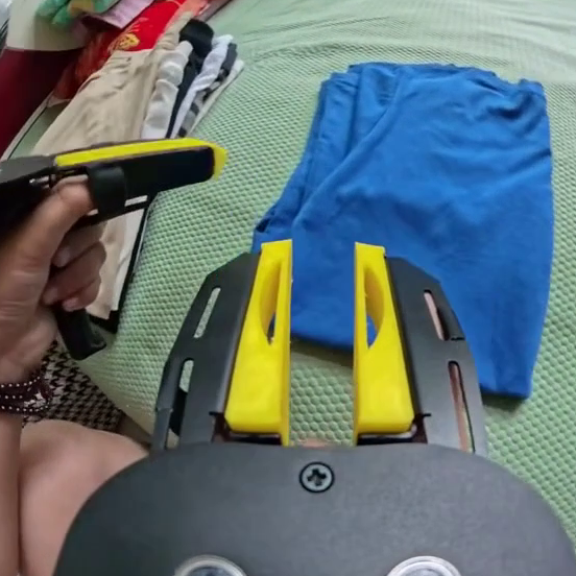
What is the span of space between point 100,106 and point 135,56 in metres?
0.10

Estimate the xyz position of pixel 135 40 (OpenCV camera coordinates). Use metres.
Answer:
(-0.334, -0.482, 0.415)

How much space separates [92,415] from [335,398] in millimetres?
759

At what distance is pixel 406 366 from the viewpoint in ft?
0.23

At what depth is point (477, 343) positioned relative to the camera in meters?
0.16

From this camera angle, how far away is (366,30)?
0.952ft

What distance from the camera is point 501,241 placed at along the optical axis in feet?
0.55

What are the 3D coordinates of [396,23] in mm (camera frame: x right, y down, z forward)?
(142, -372, 284)

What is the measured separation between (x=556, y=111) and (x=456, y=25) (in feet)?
0.69

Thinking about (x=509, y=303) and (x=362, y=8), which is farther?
(x=362, y=8)

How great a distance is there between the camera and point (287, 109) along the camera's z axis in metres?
0.28

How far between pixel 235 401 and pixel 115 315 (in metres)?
0.26

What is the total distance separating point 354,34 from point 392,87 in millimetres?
159

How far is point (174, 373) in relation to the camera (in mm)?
77

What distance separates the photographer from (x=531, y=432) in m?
0.13

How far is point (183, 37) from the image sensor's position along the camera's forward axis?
25.1 cm

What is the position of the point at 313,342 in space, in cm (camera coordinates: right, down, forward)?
(1.7, 3.8, 20.0)

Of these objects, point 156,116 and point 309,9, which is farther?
point 309,9

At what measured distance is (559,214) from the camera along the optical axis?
0.16m

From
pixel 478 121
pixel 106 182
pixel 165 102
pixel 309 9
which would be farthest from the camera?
pixel 309 9

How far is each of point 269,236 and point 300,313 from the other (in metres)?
0.07

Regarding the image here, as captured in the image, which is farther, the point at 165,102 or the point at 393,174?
the point at 165,102

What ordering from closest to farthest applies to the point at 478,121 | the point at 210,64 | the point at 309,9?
1. the point at 478,121
2. the point at 210,64
3. the point at 309,9
